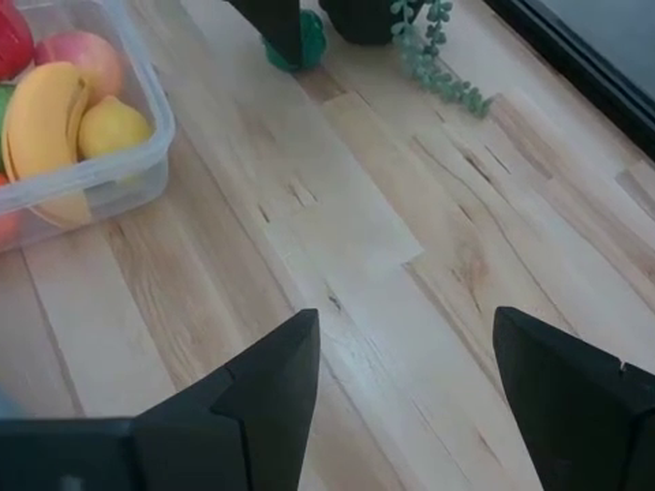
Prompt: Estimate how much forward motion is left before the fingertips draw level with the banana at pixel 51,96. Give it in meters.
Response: 0.164

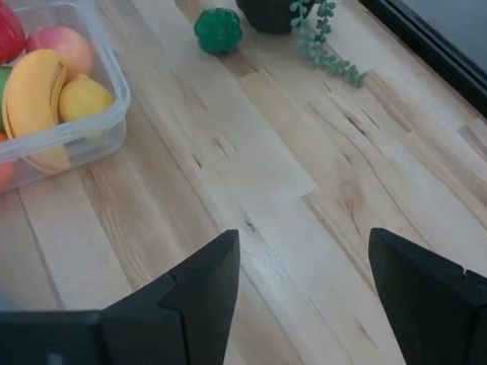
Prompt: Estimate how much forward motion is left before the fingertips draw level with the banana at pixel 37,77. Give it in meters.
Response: 0.162

